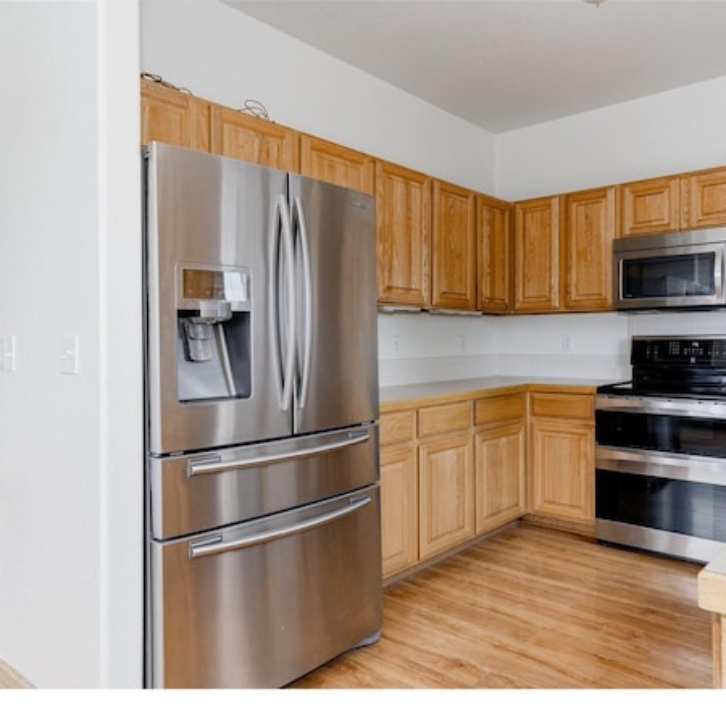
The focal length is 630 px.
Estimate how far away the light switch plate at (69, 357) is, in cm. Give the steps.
Endpoints: (69, 335), (69, 375)
Real size ≈ 11.5 cm
Size in pixels = 375 - 335 = 40 px
Depth = focal length · real size / size in pixels = 630 · 11.5 / 40 = 181.1 cm
